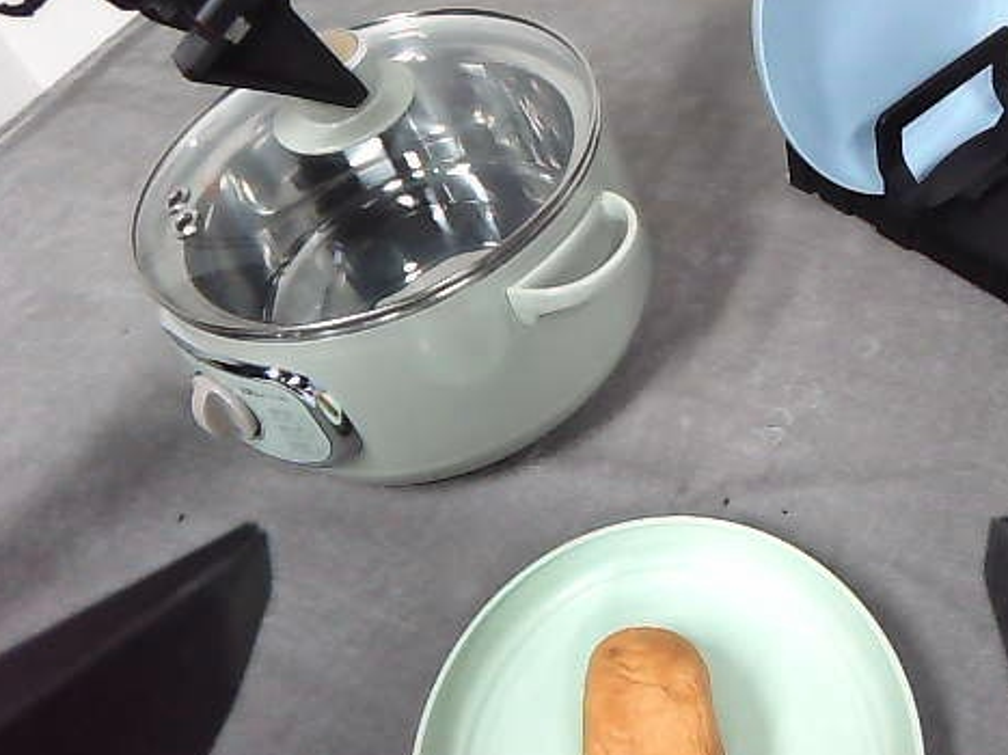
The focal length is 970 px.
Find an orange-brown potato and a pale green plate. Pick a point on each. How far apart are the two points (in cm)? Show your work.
Orange-brown potato: pixel (655, 751), depth ≈ 35.3 cm
Pale green plate: pixel (812, 693), depth ≈ 39.8 cm
Gap across the image ≈ 6.5 cm
Depth gap = 39.8 − 35.3 = 4.5 cm
Total distance = √(gap across the image² + depth gap²) = √(6.5² + 4.5²) = 7.9 cm
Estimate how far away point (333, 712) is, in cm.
44.6
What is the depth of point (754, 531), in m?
0.433
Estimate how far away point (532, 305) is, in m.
0.435
